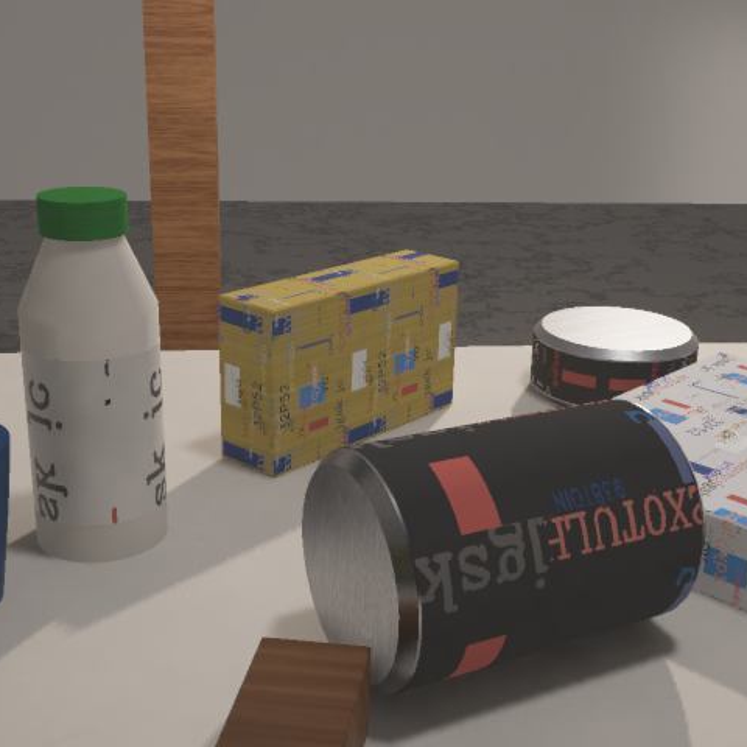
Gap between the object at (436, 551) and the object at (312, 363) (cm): 11
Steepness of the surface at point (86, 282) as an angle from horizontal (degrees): 67
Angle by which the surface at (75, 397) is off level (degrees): 90
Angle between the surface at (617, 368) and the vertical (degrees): 2
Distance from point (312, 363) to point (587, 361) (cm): 15
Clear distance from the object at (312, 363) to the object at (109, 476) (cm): 5
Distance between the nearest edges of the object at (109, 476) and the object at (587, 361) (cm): 22
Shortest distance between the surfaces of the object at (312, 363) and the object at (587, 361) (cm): 5
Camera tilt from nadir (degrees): 70
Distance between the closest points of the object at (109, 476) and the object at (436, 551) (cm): 8
